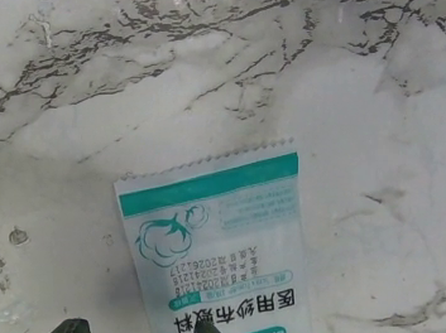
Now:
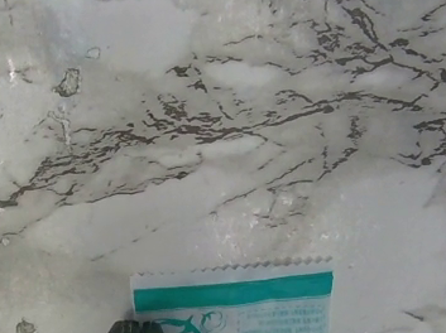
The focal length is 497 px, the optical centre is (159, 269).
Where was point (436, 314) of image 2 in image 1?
[392, 196]
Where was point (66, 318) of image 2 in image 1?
[57, 223]
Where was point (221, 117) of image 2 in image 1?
[190, 14]
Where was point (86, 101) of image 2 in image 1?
[64, 3]
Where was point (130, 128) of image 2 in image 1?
[107, 28]
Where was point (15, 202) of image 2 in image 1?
[2, 108]
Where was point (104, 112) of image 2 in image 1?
[81, 14]
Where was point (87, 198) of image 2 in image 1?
[71, 100]
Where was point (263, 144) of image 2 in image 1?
[229, 39]
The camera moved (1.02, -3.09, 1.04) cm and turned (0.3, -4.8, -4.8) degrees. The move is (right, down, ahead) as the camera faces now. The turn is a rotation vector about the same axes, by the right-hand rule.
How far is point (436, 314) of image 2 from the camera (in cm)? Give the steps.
Same point in image 1: (392, 196)
Lens distortion: small
Without the rotation = (392, 196) rotated by (-0.3, 4.8, 4.8) degrees = (450, 218)
Shift in y = 218 - 314 = -96 px
Pixels from centre = 218 - 269 = -51 px
Depth = (focal length * move down - pixels from centre * move ahead) / shift = (497 * (-3.09) - (-51) * 1.04) / (-96) = (-1535.73 - (-53.04)) / (-96) = -1482.69 / (-96) = 15.4 cm
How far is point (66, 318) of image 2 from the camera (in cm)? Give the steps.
Same point in image 1: (57, 223)
Lens distortion: small
Without the rotation = (57, 223) rotated by (-0.3, 4.8, 4.8) degrees = (104, 220)
Shift in y = 220 - 318 = -98 px
Pixels from centre = 220 - 269 = -49 px
Depth = (focal length * move down - pixels from centre * move ahead) / shift = (497 * (-3.09) - (-49) * 1.04) / (-98) = (-1535.73 - (-50.96)) / (-98) = -1484.77 / (-98) = 15.2 cm
